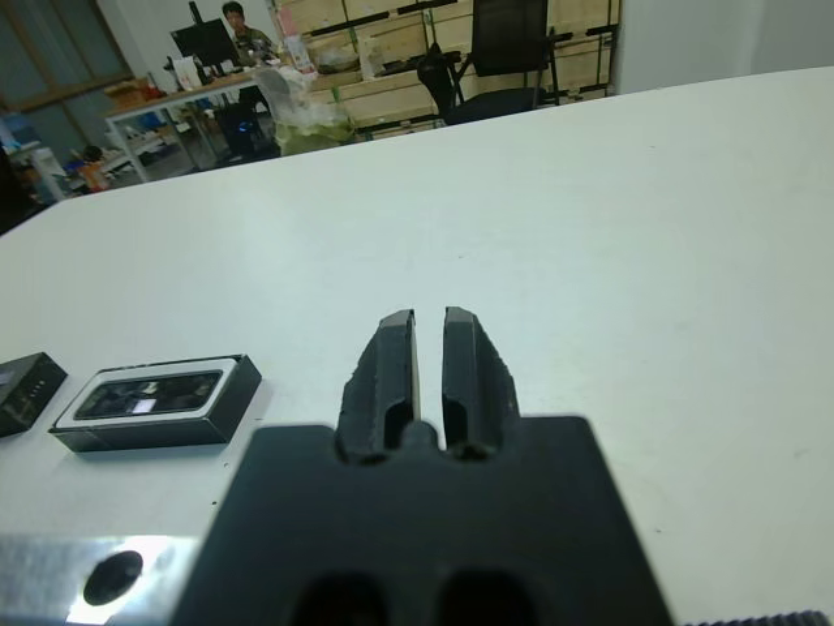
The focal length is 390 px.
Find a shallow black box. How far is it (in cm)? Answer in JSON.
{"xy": [177, 427], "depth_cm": 20.5}
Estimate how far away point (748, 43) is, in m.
1.930
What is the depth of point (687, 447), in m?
0.162
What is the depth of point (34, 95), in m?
3.306
